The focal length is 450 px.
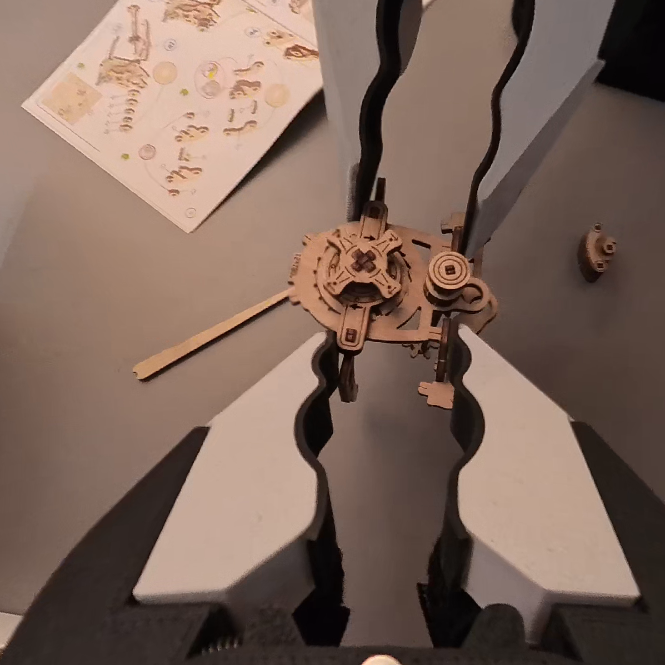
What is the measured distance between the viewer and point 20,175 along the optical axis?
301 millimetres

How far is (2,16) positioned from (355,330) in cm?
36.0

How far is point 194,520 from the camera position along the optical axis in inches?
2.96

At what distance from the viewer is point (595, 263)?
23.0 cm

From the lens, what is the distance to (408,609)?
191 mm

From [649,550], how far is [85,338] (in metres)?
0.266

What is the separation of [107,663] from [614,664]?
63 mm

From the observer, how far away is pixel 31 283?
0.274 metres

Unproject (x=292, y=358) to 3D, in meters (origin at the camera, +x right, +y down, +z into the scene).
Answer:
(-0.009, 0.008, 0.118)

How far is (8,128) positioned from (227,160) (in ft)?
0.446

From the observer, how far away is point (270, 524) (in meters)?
0.073

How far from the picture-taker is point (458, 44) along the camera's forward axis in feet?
1.016

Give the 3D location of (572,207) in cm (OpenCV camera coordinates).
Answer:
(14.6, -7.4, 25.7)

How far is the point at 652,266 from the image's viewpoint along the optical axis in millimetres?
238

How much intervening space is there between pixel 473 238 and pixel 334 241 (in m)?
0.045

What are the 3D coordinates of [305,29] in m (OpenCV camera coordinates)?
(-0.012, -0.196, 0.320)

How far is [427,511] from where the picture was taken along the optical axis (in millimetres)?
206
